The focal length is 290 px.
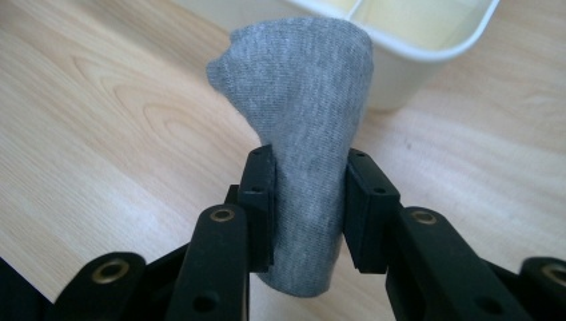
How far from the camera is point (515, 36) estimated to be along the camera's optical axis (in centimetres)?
20.2

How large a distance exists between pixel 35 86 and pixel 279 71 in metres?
0.236

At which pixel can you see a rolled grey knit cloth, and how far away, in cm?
(301, 80), 8.8 cm

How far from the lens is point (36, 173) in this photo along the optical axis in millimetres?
208

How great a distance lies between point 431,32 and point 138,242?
0.251 meters

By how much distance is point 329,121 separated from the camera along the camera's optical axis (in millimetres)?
87

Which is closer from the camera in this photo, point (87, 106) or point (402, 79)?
point (402, 79)

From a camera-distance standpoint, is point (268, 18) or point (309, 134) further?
point (268, 18)

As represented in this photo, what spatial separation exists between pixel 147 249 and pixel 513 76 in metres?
0.272

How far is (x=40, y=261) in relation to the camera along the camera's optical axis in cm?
19.4

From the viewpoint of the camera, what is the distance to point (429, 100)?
196mm

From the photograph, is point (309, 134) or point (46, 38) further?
point (46, 38)

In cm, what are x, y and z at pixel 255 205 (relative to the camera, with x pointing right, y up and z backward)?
(-0.7, -1.2, -7.5)

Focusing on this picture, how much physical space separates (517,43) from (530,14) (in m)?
0.026

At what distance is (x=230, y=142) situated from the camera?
202 millimetres

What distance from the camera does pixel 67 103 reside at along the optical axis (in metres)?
0.219

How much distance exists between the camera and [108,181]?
0.665ft

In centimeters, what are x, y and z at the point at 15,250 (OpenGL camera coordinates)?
(-18.2, -6.2, -19.7)
